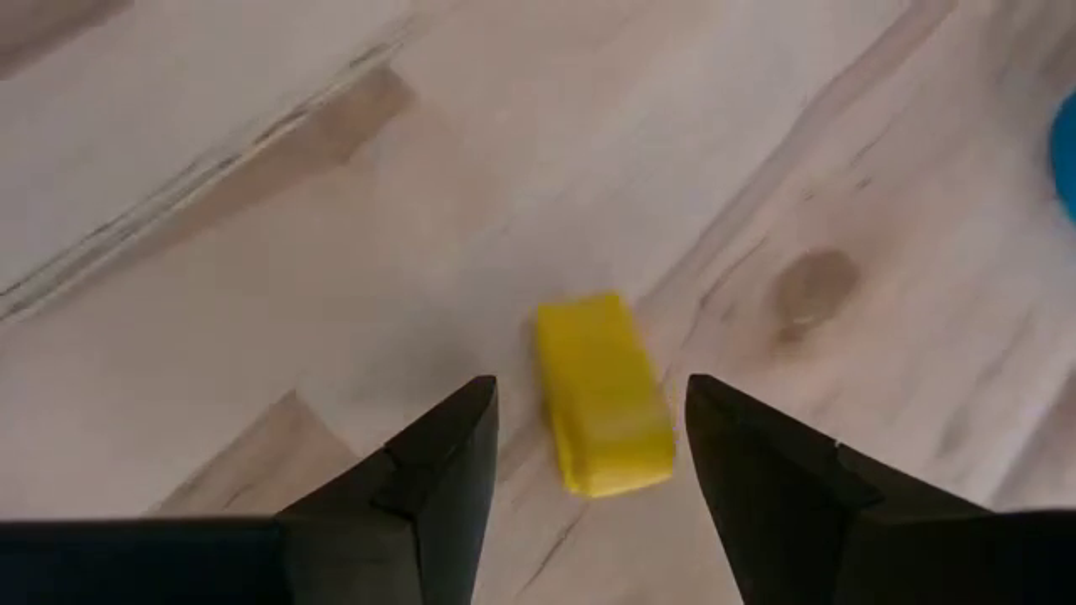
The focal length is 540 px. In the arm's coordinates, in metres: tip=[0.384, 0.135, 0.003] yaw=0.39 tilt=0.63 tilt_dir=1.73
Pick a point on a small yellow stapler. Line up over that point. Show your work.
Small yellow stapler: at (601, 399)
Where the gripper would land: (603, 394)
Gap right in the image ≈ -0.002 m
Gap up in the image ≈ -0.001 m
Image right, in the arm's axes = (cos(yaw), sin(yaw)) = (cos(0.39), sin(0.39)) = (0.925, 0.380)
Image up, in the arm's axes = (-sin(yaw), cos(yaw)) = (-0.380, 0.925)
Move = gap right × image right + gap up × image up = -0.002 × (0.925, 0.380) + (-0.001) × (-0.380, 0.925) = (-0.001, -0.002) m
New position = tip + move = (0.384, 0.135) + (-0.001, -0.002) = (0.383, 0.133) m
Length of the move = √((-0.001)² + (-0.002)²) = 0.002 m
Lined up before moving (within 0.02 m)? 0.002 < 0.02, so yes
